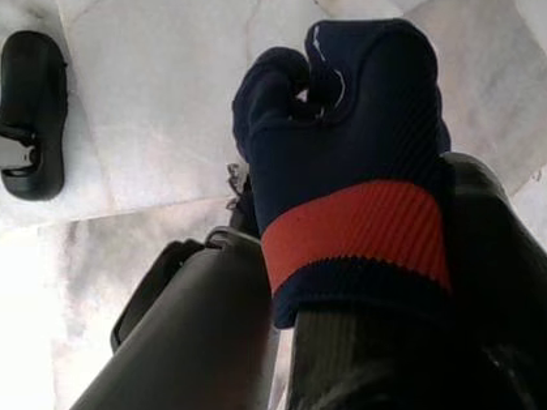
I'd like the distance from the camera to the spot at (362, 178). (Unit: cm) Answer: roughly 6.7 cm
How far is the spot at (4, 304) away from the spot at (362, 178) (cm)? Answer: roughly 75.5 cm
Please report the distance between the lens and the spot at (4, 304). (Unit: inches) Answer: roughly 28.4 in
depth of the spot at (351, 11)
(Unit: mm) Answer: roughly 599 mm
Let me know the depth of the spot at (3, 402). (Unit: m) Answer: roughly 0.763 m
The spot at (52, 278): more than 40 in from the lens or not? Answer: no
